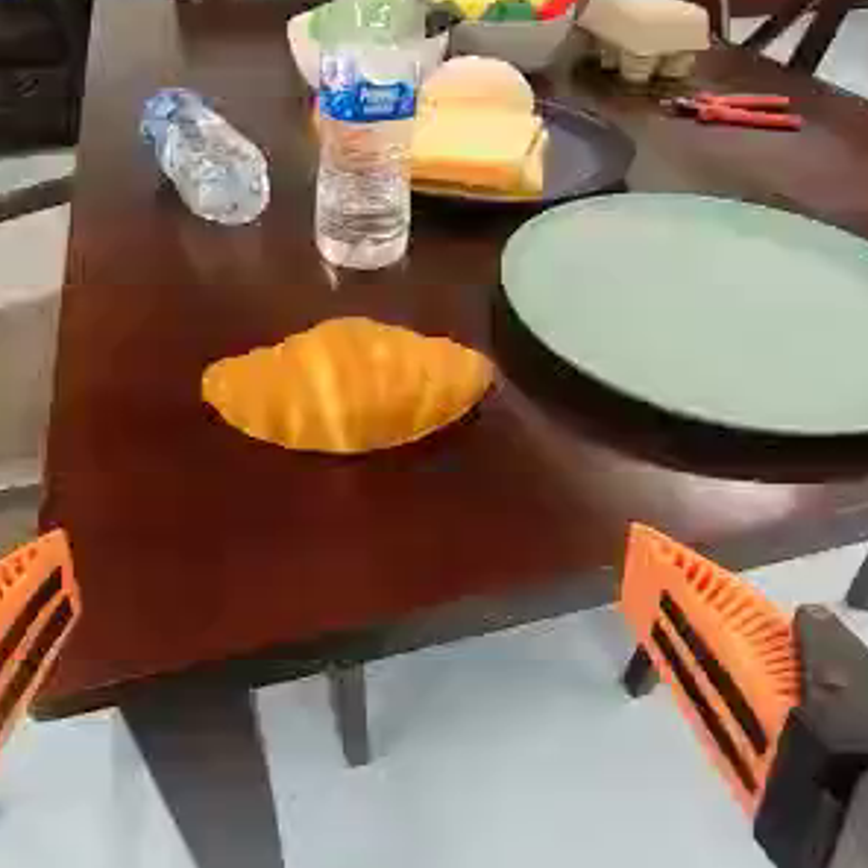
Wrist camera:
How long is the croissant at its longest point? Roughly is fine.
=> 6 inches
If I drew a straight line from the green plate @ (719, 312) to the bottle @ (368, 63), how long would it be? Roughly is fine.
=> 10 inches
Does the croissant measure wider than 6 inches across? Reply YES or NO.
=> NO
